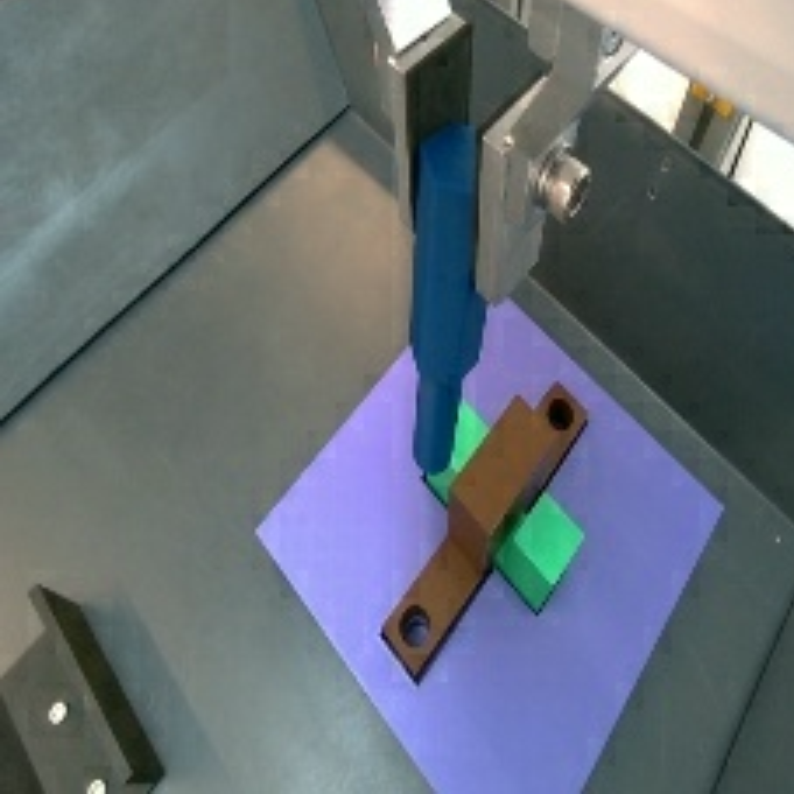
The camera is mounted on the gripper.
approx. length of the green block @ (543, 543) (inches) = 2.1
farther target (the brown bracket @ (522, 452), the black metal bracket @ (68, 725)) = black metal bracket
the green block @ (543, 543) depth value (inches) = 12.3
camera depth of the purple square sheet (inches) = 13.0
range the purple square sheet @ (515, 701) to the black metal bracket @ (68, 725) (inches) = 11.8
